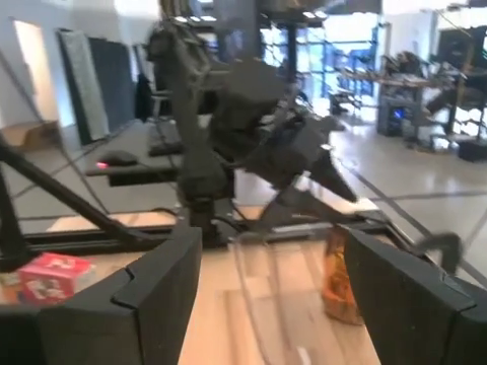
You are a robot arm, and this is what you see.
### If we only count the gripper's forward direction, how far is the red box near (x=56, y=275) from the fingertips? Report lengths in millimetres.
Approximately 212 millimetres.

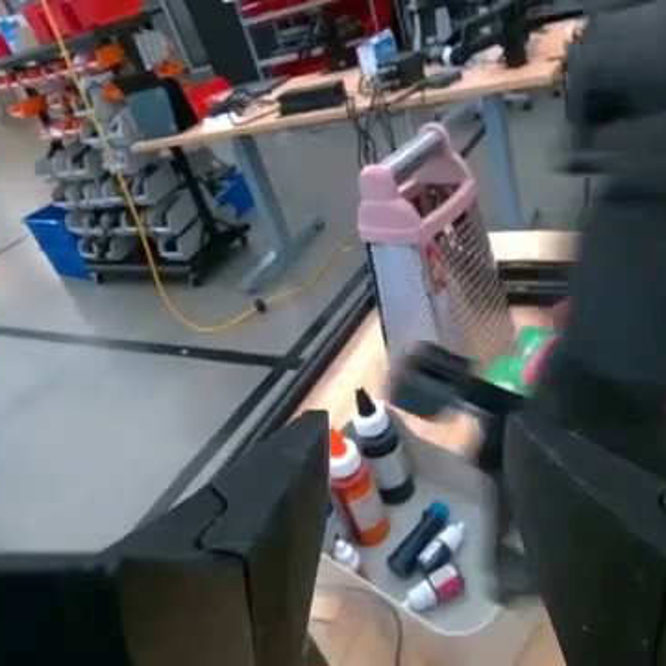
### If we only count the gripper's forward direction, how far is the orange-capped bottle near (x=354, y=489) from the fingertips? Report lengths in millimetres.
Approximately 295 millimetres.

